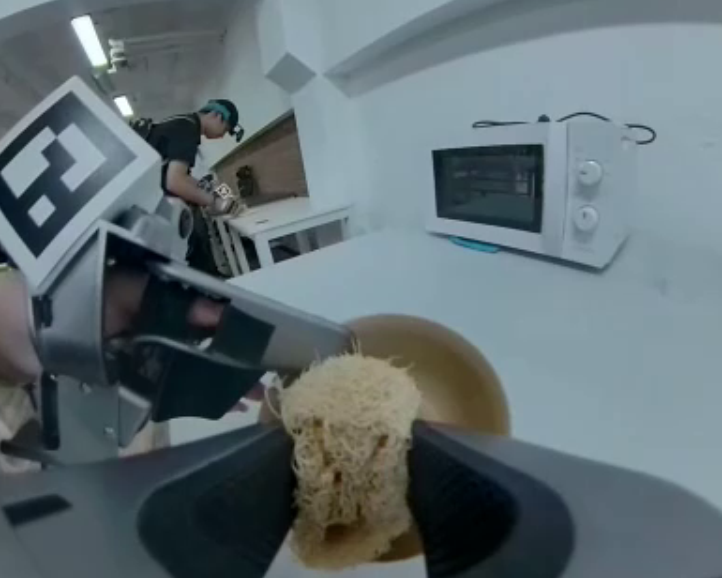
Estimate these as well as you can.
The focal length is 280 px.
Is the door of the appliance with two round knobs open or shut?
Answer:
The door is shut.
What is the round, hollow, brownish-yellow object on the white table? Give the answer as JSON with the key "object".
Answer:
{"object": "bowl"}
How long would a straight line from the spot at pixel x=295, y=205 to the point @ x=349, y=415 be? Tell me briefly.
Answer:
180.2 cm
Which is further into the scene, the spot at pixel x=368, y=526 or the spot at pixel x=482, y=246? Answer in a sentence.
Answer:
It's the spot at pixel x=482, y=246.
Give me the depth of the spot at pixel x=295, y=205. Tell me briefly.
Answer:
About 174.6 cm from the camera.
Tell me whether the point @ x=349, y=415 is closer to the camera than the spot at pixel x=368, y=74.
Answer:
yes
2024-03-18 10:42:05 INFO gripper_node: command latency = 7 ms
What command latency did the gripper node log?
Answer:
7 ms
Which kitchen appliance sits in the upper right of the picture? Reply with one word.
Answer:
Microwave
